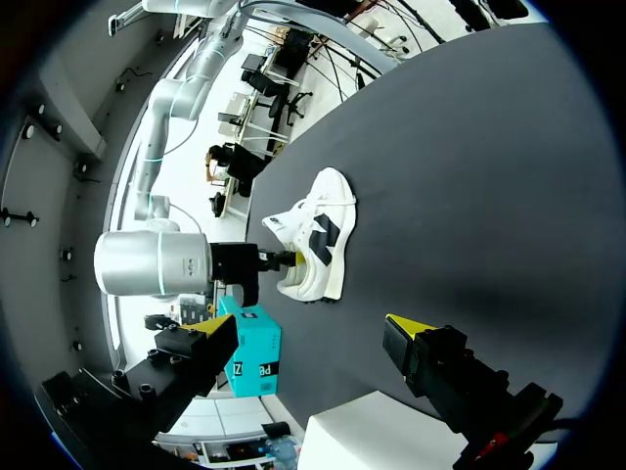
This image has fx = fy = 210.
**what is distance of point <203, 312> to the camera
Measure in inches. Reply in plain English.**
104.4 inches or so.

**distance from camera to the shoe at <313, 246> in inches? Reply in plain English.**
I'd estimate 15.0 inches.

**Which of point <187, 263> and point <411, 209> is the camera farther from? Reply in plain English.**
I think point <411, 209>.

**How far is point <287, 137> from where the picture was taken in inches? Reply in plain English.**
Its depth is about 121.5 inches.

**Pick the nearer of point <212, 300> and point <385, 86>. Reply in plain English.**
Point <385, 86> sits closer.

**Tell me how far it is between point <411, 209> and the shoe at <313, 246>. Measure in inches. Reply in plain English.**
It comes to 7.3 inches.

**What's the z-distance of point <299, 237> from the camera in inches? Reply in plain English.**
Depth: 15.2 inches.

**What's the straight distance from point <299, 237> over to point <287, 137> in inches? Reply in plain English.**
Roughly 126.1 inches.

